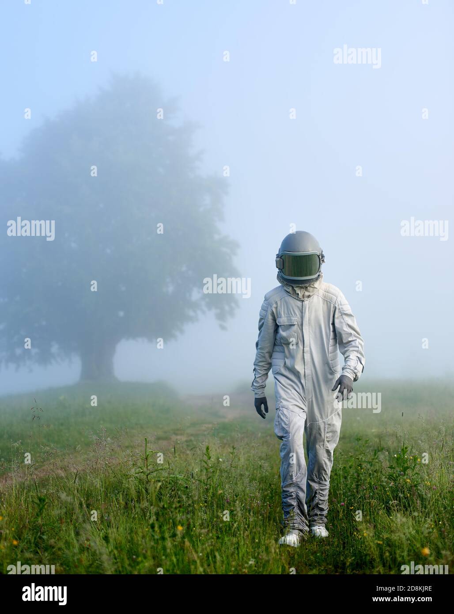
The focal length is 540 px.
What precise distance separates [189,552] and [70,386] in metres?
15.7

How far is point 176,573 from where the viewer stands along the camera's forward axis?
11.8 ft

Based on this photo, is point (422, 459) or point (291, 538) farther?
point (422, 459)

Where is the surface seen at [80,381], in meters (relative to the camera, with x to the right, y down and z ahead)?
(-5.11, 2.61, 18.98)

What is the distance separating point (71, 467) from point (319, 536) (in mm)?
2908

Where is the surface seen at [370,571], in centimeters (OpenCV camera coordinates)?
(105, 193, 397)

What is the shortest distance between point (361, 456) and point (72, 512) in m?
3.34

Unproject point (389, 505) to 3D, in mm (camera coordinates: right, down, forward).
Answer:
(1451, 1765, 4852)

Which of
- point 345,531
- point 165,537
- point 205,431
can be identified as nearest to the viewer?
point 165,537

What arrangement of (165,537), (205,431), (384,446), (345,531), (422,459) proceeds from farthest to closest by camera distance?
(205,431) → (384,446) → (422,459) → (345,531) → (165,537)

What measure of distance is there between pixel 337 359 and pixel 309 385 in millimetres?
404

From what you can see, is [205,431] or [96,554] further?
[205,431]

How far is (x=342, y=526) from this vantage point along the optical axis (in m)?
4.93

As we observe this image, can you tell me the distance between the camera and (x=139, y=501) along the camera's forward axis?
197 inches

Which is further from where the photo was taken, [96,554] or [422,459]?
[422,459]

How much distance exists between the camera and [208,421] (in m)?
13.1

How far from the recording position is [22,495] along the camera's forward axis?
17.6 feet

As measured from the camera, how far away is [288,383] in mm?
5121

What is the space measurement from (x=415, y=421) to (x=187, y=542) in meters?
5.17

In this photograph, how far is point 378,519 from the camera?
4.42 m

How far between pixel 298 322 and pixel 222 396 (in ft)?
35.6
